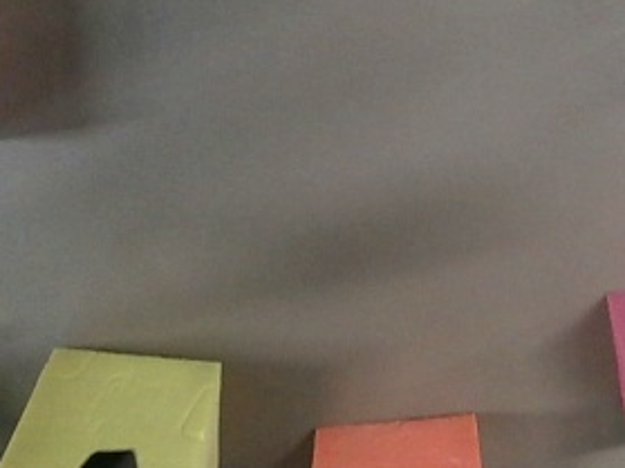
Camera-to-point at (193, 146) range?
1: 279 mm
2: 179 mm
1
Estimate the distance from the camera to the point at (330, 368).
1: 205 mm
2: 532 mm
3: 856 mm
4: 330 mm
4
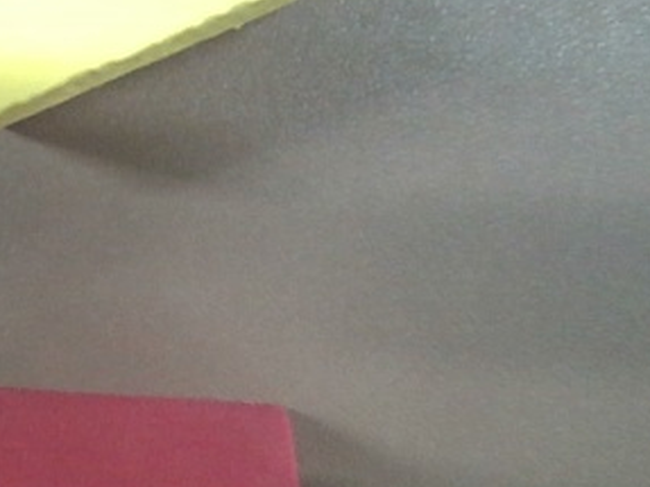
Camera-to-point at (211, 127) range?
1: 160 mm
2: 74 mm
3: 755 mm
4: 348 mm
1
Estimate the distance from the camera to the point at (78, 395).
1: 164 mm
2: 248 mm
3: 375 mm
4: 567 mm
1
